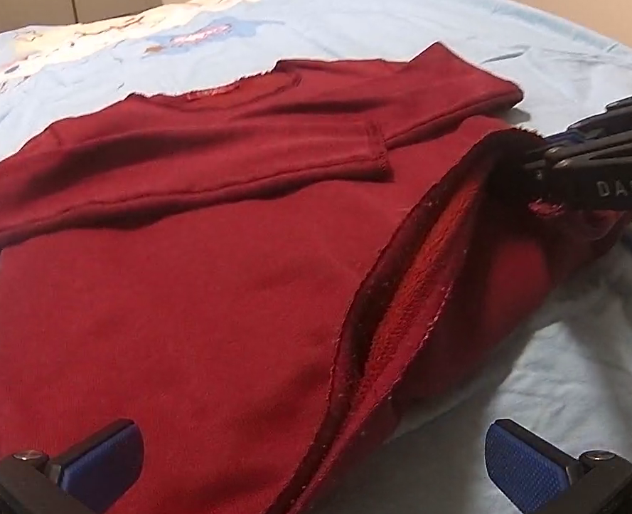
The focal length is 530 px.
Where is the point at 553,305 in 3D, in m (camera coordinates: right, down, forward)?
(0.116, 0.022, 0.243)

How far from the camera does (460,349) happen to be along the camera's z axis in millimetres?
205

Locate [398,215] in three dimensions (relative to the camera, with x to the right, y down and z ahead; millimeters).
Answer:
(45, -23, 290)

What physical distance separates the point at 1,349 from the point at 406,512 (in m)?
0.189

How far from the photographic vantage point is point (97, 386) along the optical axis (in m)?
0.201

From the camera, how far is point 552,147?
0.218 meters

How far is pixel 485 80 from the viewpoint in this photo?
0.451m

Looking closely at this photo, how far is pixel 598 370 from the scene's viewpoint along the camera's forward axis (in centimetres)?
21.5

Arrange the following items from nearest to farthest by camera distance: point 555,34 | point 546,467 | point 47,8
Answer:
point 546,467
point 555,34
point 47,8

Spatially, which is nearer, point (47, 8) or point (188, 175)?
point (188, 175)

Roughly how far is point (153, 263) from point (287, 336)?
0.097 meters

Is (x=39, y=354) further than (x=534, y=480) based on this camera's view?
Yes

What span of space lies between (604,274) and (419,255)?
144mm

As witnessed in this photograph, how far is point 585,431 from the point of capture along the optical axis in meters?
0.193

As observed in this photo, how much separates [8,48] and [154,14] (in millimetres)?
463

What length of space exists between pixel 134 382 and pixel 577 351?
19.5cm

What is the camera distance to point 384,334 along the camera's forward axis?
0.552ft

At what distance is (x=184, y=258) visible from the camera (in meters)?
0.276

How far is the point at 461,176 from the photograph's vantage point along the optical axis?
21.2 cm

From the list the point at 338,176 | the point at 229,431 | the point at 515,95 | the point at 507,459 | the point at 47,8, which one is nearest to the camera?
the point at 507,459

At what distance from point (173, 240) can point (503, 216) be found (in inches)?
6.95

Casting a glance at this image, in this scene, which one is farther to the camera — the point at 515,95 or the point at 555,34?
the point at 555,34

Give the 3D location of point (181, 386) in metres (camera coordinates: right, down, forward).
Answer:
(-0.053, 0.051, 0.201)
